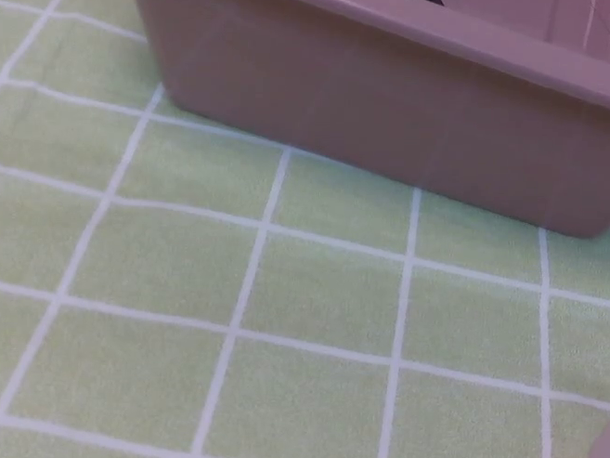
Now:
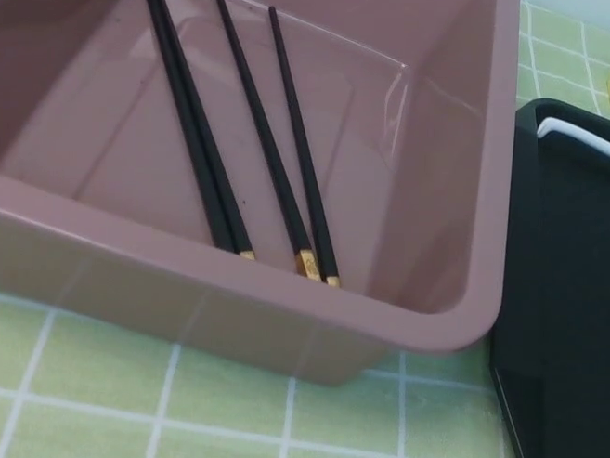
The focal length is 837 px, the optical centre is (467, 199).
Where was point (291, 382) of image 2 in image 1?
[540, 232]
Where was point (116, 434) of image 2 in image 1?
[365, 271]
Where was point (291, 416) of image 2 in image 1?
[547, 266]
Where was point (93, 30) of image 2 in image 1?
out of view
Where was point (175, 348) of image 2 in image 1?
[416, 193]
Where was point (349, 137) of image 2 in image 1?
[565, 1]
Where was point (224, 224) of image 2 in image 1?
hidden
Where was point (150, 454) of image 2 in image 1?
[403, 293]
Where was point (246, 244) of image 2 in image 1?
hidden
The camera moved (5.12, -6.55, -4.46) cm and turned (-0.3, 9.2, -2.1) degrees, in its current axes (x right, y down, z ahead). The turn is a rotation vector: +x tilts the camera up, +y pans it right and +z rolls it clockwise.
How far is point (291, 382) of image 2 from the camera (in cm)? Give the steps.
Same point in image 1: (540, 232)
Lens distortion: small
Corrected for the turn = (540, 232) rotated by (0.3, -9.2, 2.1) degrees = (404, 228)
Parallax in y = 228 − 382 = -154 px
Pixels from centre = 228 − 199 = 29 px
Depth = (focal length × move down − pixels from centre × move ahead) ÷ parallax = (837 × (-6.55) − 29 × (-4.46)) ÷ (-154) = (-5482.35 − (-129.34)) ÷ (-154) = -5353.01 ÷ (-154) = 34.8 cm
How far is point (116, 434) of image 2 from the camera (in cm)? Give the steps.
Same point in image 1: (365, 271)
Lens distortion: small
Corrected for the turn = (365, 271) rotated by (0.3, -9.2, 2.1) degrees = (222, 262)
Parallax in y = 262 − 434 = -172 px
Pixels from centre = 262 − 199 = 63 px
Depth = (focal length × move down − pixels from centre × move ahead) ÷ parallax = (837 × (-6.55) − 63 × (-4.46)) ÷ (-172) = (-5482.35 − (-280.98)) ÷ (-172) = -5201.37 ÷ (-172) = 30.2 cm
